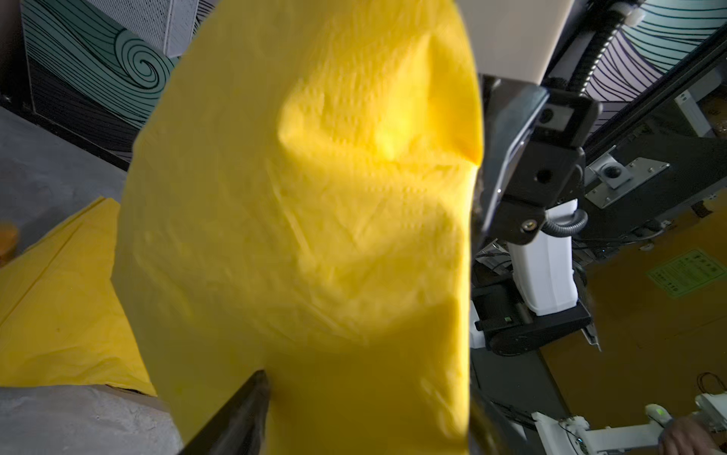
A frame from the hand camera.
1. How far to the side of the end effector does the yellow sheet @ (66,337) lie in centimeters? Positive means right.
-35
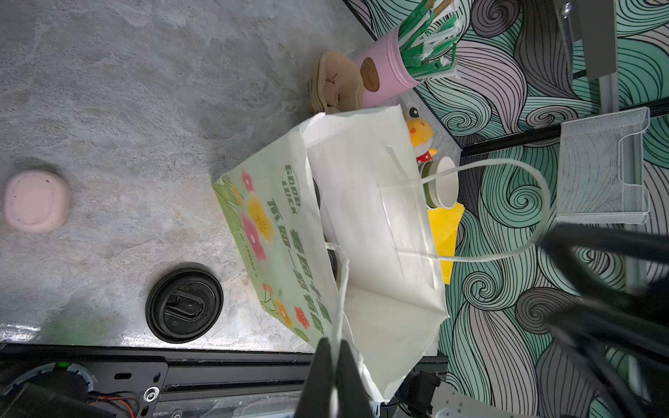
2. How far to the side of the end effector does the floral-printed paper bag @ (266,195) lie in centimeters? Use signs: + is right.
-5
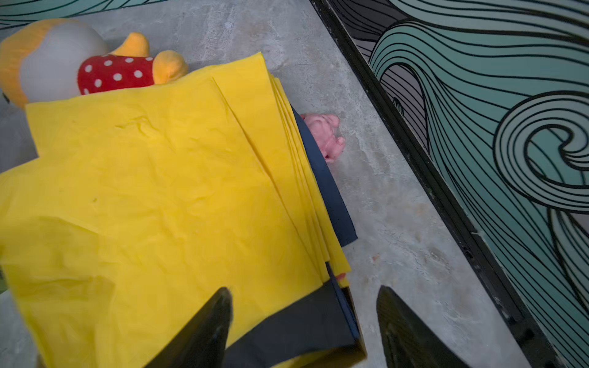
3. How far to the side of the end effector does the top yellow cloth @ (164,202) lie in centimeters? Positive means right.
-12
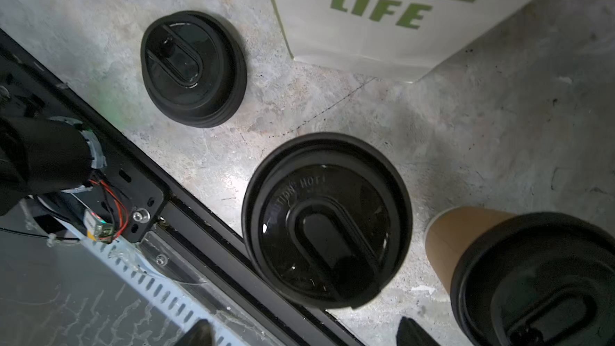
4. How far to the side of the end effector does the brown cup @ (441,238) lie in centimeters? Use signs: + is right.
11
